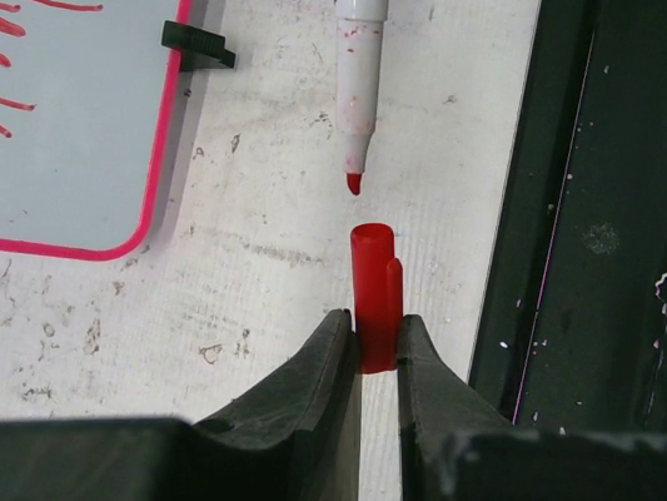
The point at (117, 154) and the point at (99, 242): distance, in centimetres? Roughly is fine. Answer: 5 centimeters
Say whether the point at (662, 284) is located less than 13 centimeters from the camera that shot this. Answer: no
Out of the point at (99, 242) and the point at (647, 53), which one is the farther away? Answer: the point at (99, 242)
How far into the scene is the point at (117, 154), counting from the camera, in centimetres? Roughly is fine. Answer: 30 centimeters
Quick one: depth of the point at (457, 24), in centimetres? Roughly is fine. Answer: 29 centimeters
